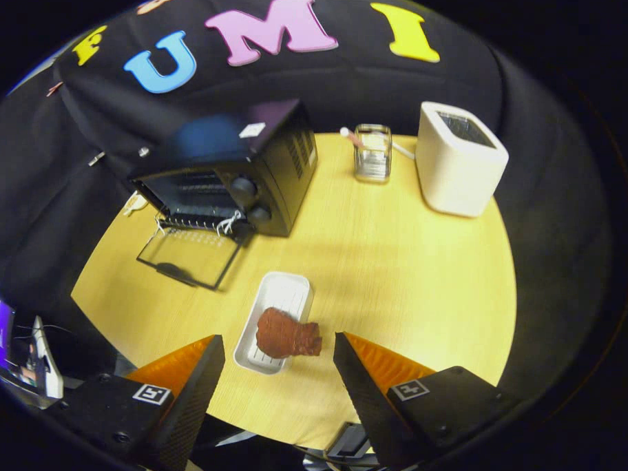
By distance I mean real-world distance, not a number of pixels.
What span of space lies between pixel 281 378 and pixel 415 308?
0.211 meters

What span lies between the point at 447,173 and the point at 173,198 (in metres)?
0.526

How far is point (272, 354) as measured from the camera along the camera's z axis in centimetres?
22.5

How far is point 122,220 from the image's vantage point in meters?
0.604

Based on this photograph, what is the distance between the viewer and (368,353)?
4.34 inches

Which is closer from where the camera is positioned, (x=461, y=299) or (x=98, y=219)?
(x=461, y=299)

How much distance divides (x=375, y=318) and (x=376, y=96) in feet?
2.224

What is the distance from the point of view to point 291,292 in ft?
0.988

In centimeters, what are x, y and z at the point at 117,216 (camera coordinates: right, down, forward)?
(-76.1, -10.3, 63.6)

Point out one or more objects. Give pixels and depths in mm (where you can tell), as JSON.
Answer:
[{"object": "white oblong tray", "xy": [283, 292], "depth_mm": 303}, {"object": "white pop-up toaster", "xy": [459, 159]}, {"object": "wooden table", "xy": [394, 266], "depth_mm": 324}, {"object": "clear glass container", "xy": [372, 153]}, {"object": "black toaster oven", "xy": [242, 170], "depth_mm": 268}]

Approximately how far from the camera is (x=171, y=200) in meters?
0.429

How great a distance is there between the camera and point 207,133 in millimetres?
332

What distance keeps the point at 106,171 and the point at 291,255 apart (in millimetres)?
1226

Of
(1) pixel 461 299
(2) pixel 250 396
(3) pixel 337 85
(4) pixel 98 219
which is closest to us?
(2) pixel 250 396

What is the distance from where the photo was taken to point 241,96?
23.64 inches

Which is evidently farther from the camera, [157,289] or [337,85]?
[337,85]

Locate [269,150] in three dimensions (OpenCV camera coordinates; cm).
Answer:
(-5.6, -13.4, 28.3)

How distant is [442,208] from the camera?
35.6 cm
